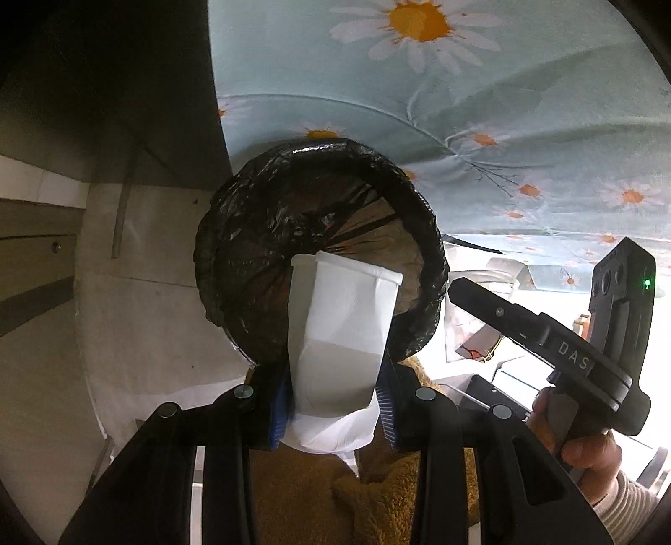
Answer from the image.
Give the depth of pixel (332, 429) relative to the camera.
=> Estimated at 3.7 in.
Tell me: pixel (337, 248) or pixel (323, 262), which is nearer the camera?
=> pixel (323, 262)
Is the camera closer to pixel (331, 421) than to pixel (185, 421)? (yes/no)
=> No
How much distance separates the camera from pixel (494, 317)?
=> About 5.2 in from the camera.
